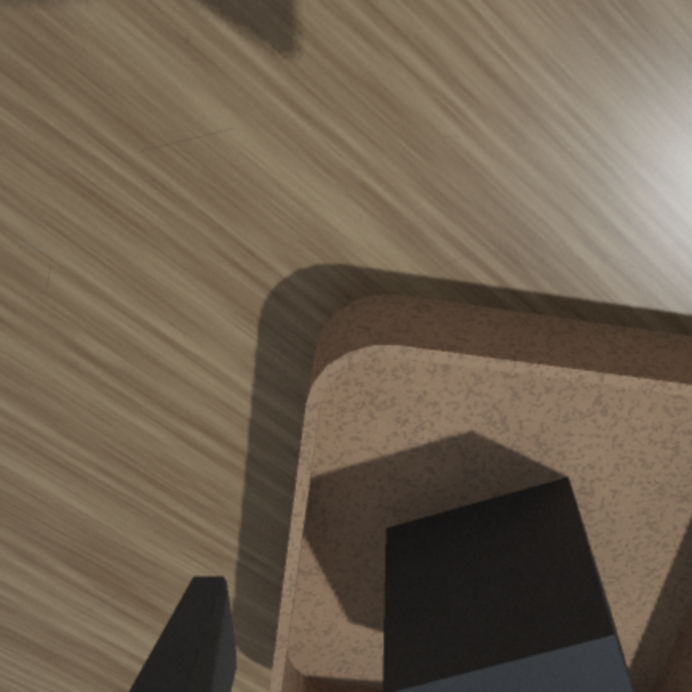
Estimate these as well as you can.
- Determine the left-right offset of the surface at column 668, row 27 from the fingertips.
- right 2.0 inches
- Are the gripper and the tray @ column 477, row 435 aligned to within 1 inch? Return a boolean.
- false
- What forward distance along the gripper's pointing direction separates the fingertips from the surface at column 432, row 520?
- 5.2 inches
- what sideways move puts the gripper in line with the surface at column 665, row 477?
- right 2.6 inches
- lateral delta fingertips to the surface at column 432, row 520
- left 0.3 inches
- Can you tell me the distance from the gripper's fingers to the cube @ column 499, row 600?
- 5.1 inches
